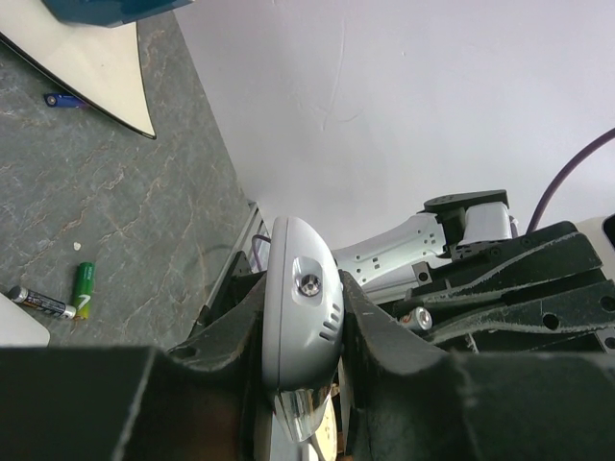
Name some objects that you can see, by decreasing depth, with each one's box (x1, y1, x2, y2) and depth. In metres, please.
white curved panel: [0, 0, 156, 138]; 0.361 m
blue battery: [43, 93, 88, 109]; 0.293 m
green battery: [72, 262, 95, 320]; 0.272 m
black battery: [8, 286, 77, 319]; 0.222 m

